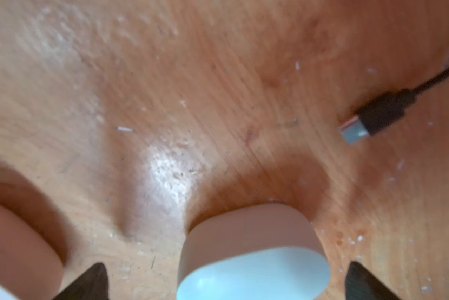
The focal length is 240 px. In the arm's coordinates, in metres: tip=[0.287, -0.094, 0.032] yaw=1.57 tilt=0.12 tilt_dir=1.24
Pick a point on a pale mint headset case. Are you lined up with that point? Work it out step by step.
Pale mint headset case: pixel (252, 275)
Spot straight below the gripper: (224, 273)
Offset right in the picture ≈ 0.009 m
Offset up in the picture ≈ 0.011 m
Picture right, in the arm's axes = (cos(yaw), sin(yaw)) = (cos(1.57), sin(1.57)) = (0.001, 1.000)
Picture up, in the arm's axes = (-sin(yaw), cos(yaw)) = (-1.000, 0.001)
Move = offset right × picture right + offset up × picture up = 0.009 × (0.001, 1.000) + 0.011 × (-1.000, 0.001) = (-0.011, 0.009) m
New position = tip + move = (0.287, -0.094) + (-0.011, 0.009) = (0.276, -0.085) m
Distance to move = √((-0.011)² + 0.009²) = 0.014 m
Lined up (within 0.02 m)? 0.014 < 0.02, so yes
